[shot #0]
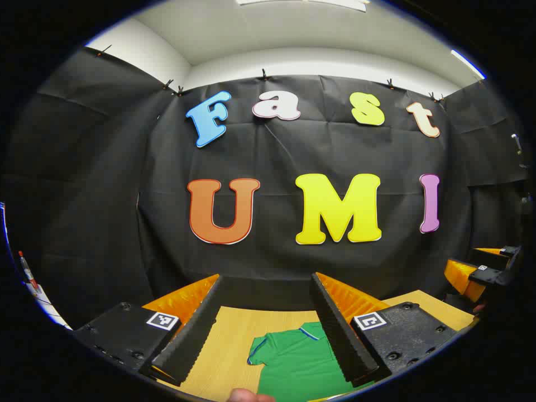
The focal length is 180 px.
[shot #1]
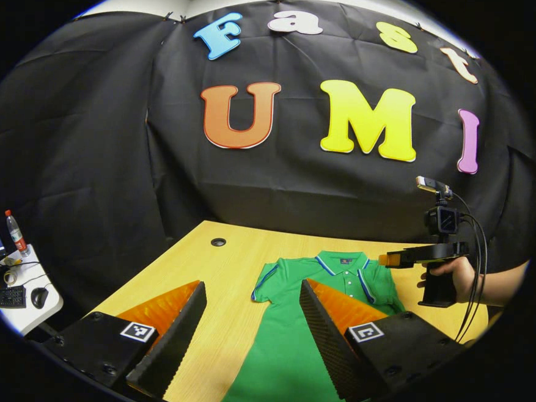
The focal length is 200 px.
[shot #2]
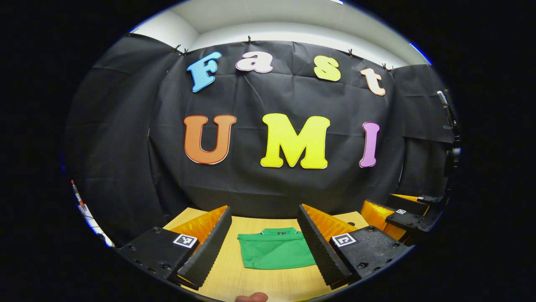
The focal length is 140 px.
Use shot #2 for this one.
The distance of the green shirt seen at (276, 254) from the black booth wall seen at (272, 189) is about 345 millimeters.
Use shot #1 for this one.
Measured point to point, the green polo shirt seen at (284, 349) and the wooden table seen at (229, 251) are 370 millimeters apart.
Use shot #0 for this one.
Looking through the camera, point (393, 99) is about 640 millimeters away.
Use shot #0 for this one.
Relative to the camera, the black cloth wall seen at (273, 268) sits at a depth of 609 millimeters.
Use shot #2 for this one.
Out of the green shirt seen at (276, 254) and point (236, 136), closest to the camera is the green shirt seen at (276, 254).
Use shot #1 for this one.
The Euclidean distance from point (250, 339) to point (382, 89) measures 851 millimeters.
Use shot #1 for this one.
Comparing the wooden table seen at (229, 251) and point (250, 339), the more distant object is the wooden table seen at (229, 251).
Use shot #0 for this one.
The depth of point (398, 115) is 629 millimeters.
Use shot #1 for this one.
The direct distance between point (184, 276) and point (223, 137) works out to 540 millimeters.
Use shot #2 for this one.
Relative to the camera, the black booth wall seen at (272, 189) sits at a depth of 615 millimeters.
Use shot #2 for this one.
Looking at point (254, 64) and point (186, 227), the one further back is point (254, 64).
